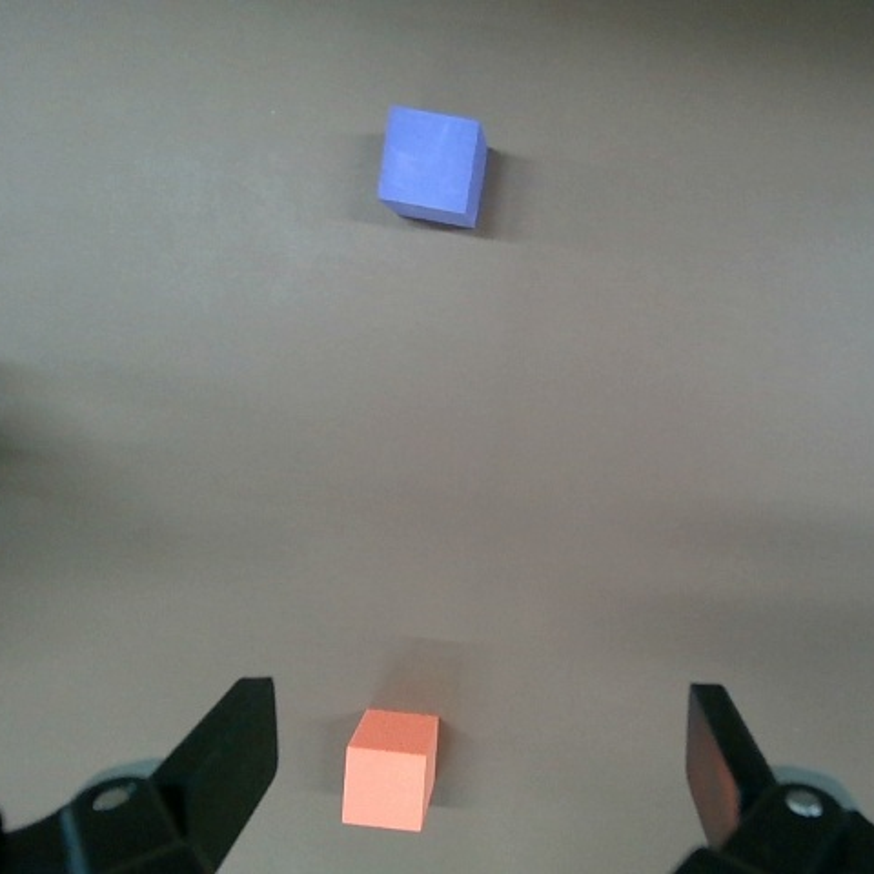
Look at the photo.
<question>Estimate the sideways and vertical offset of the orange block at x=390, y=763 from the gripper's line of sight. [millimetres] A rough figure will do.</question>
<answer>94 to the left, 223 down</answer>
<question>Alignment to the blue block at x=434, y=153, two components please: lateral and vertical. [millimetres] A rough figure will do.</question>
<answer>52 to the left, 211 up</answer>
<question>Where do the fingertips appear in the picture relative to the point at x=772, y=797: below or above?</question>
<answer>Above</answer>
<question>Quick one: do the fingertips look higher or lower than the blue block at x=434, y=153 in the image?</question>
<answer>Lower</answer>
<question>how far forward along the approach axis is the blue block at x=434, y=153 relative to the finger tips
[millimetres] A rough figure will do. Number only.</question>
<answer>323</answer>
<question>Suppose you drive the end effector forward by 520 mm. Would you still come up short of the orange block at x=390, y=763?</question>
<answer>No</answer>
